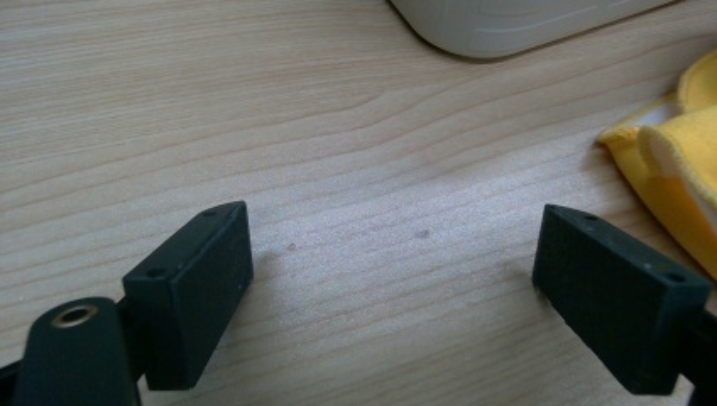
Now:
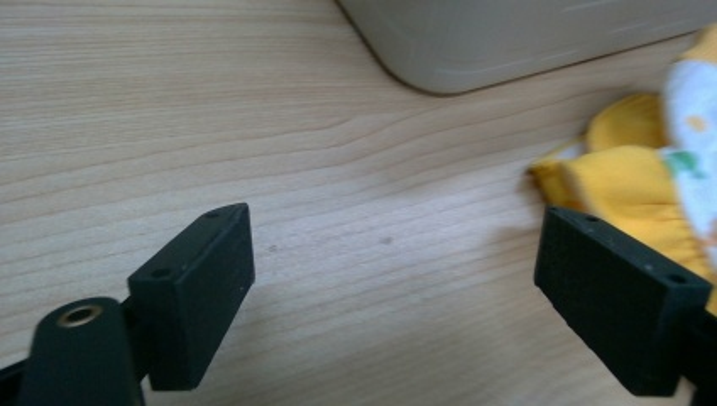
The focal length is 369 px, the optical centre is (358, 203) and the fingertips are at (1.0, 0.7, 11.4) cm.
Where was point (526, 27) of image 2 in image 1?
out of view
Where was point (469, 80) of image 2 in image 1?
[517, 39]
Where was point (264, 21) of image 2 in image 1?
out of view
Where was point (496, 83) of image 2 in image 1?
[552, 41]
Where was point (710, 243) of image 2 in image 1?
out of view
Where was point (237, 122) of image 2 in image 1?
[253, 108]
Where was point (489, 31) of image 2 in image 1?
out of view
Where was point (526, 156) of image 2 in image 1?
[595, 125]
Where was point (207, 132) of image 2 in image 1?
[221, 121]
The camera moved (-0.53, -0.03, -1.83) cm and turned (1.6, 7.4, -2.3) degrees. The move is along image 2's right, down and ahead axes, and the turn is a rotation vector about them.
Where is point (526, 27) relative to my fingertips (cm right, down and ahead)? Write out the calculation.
Match in image 1: out of view, so can't triangulate
Depth by eye ≈ 14.3 cm
Right of the camera = (x − centre x) × depth / focal length = (526 − 358) × 14.3 / 369 = 6.5 cm
Down from the camera = (y − centre y) × depth / focal length = (27 − 203) × 14.3 / 369 = -6.8 cm
Offset = (right, down, depth) − fingertips = (6.5, -6.8, 14.3) − (1.0, 0.7, 11.4) = (5.5, -7.5, 2.9) cm
Would closing now pinch that exact spot? no
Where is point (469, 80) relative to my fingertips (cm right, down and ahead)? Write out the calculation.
Match in image 1: (517, 39)
Lens distortion: small
Corrected for the turn = (517, 39) rotated by (-1.6, -7.4, 2.3) degrees = (468, 64)
Disparity in y = 64 − 80 = -16 px
Pixels from centre = 64 − 203 = -139 px
Depth = (focal length × move down − pixels from centre × move ahead) / disparity = (369 × (-0.03) − (-139) × (-1.83)) / (-16) = (-11.07 − 254.37) / (-16) = -265.44 / (-16) = 16.6 cm
Right of the camera = (x − centre x) × depth / focal length = (469 − 358) × 16.6 / 369 = 5.0 cm
Down from the camera = (y − centre y) × depth / focal length = (80 − 203) × 16.6 / 369 = -5.5 cm
Offset = (right, down, depth) − fingertips = (5.0, -5.5, 16.6) − (1.0, 0.7, 11.4) = (4.0, -6.2, 5.2) cm
Would closing now pinch that exact spot? no
